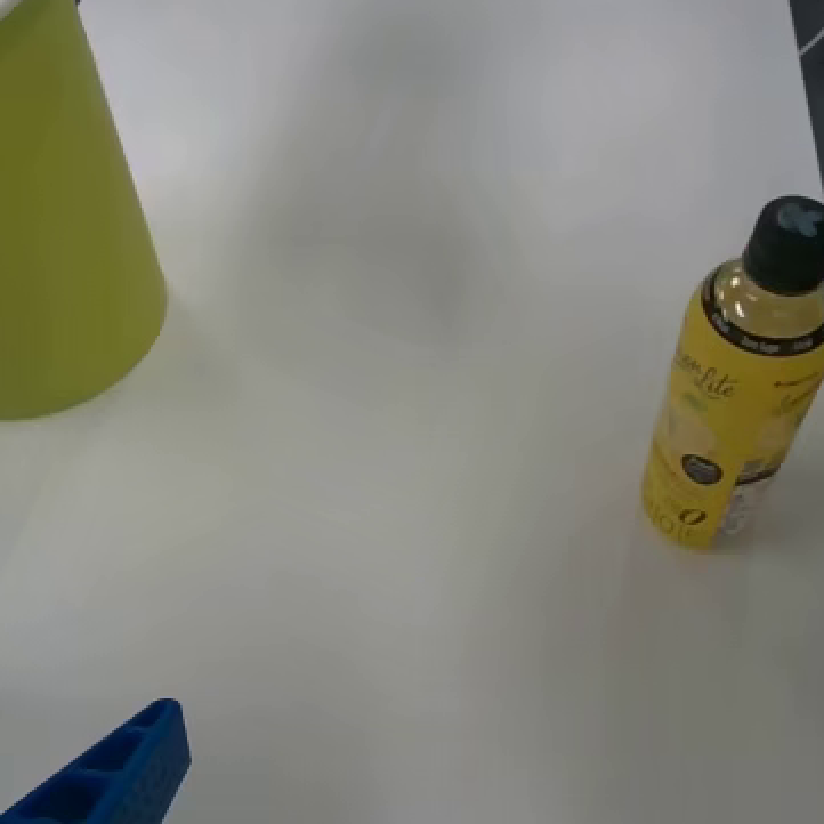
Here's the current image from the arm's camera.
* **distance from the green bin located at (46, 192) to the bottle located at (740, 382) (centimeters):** 33.5
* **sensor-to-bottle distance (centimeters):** 34.7
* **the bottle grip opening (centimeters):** 5.8
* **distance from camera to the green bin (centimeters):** 42.4
